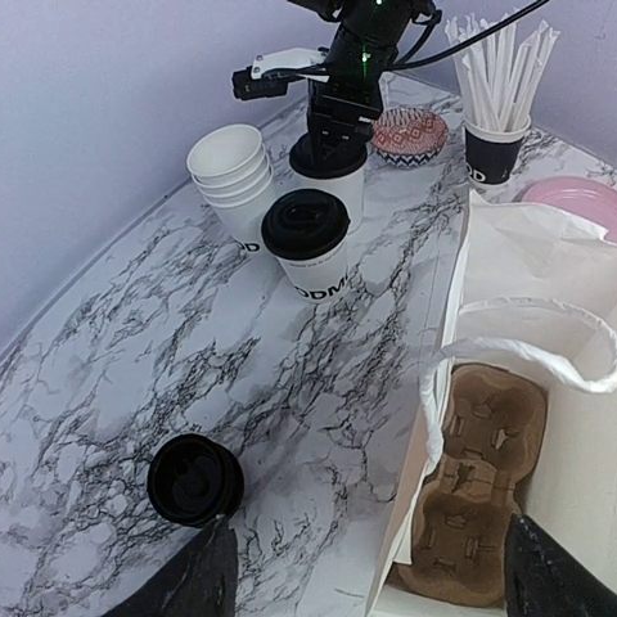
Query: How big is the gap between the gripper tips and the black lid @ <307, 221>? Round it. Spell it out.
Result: thirty-six centimetres
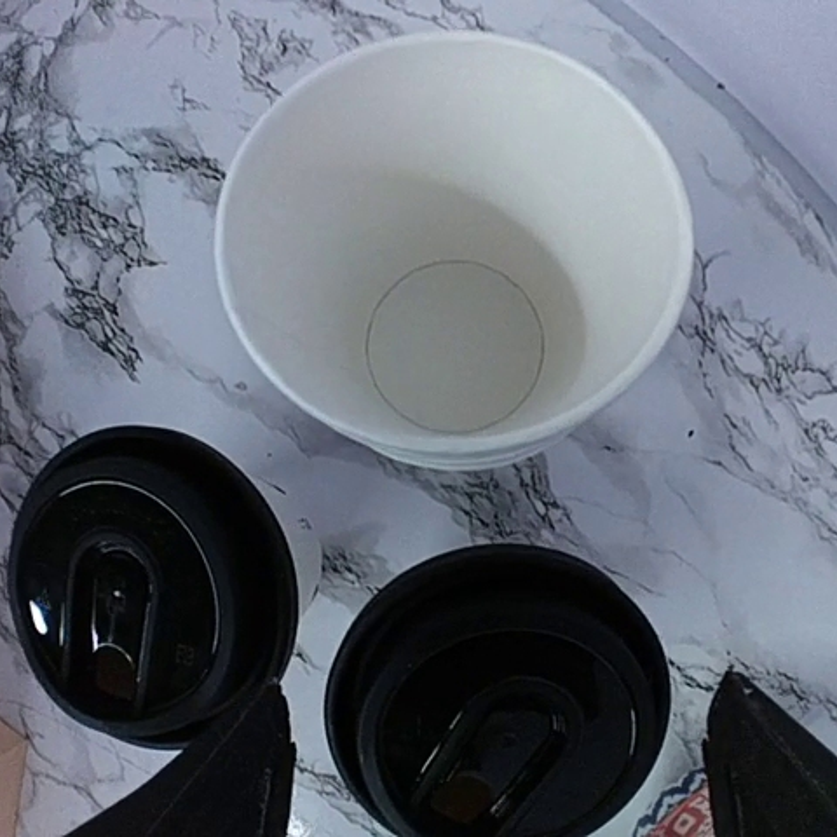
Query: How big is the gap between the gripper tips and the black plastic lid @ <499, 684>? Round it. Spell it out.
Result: three centimetres
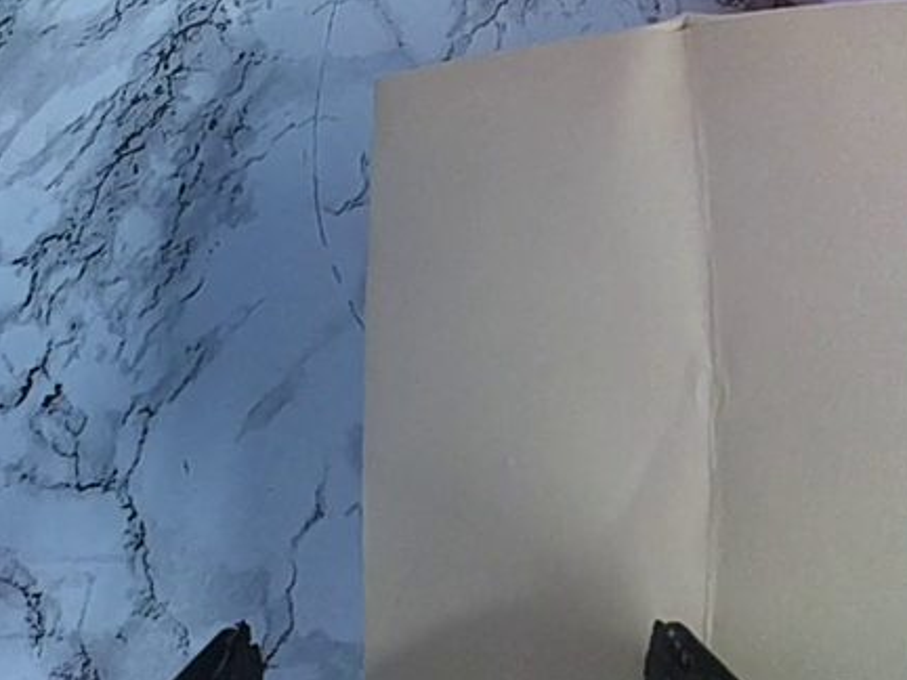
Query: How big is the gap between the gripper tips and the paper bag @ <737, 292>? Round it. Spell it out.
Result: seven centimetres
